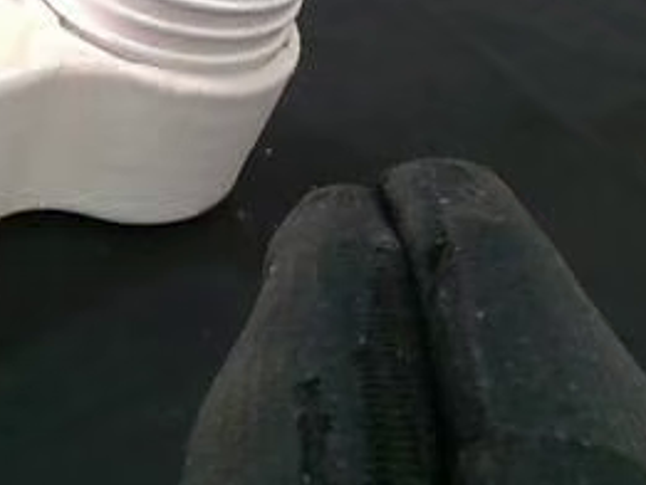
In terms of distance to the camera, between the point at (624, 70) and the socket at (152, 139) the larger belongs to the point at (624, 70).
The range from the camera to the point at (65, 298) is 228mm.
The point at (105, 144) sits 226mm from the camera.
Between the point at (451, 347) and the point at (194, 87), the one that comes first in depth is the point at (451, 347).
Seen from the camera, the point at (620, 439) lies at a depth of 64mm.
